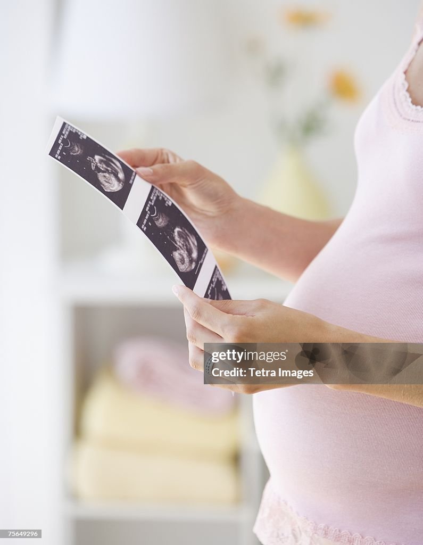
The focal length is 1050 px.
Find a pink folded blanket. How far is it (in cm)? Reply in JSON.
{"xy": [167, 375], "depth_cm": 203.4}
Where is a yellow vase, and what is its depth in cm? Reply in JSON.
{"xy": [295, 188], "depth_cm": 204.0}
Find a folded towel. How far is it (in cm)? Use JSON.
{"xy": [150, 477], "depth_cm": 198.7}
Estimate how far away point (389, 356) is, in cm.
117.3
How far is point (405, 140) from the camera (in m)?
1.325
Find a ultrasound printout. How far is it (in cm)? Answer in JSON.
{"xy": [140, 207], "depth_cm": 128.5}
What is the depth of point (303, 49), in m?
2.169
